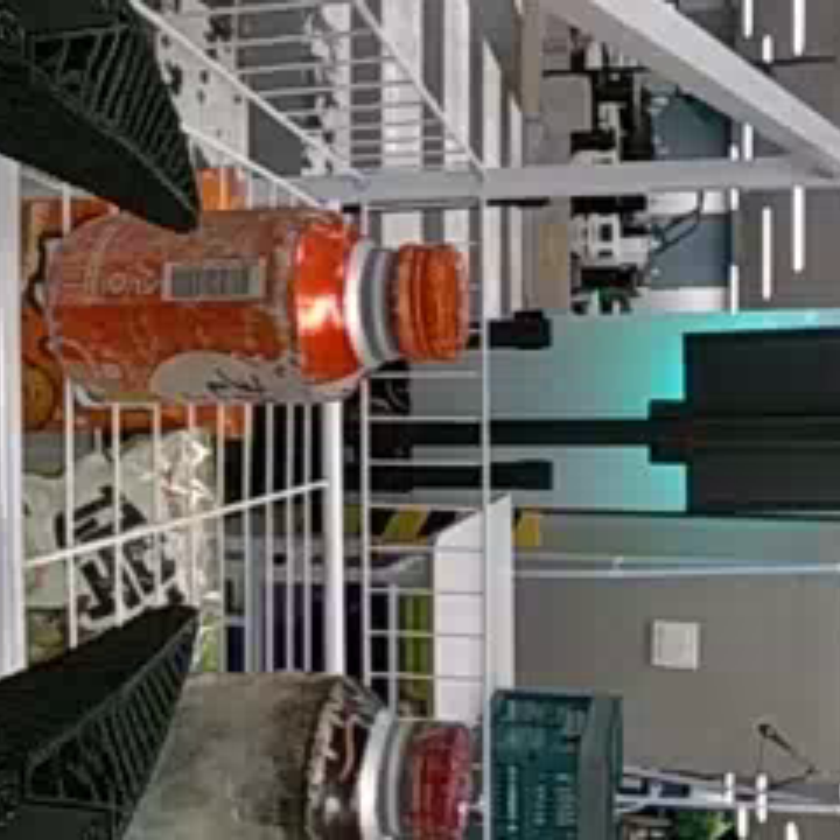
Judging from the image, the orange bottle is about 5 inches long.
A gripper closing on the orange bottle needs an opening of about 2 inches.
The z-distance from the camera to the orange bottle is 9 inches.
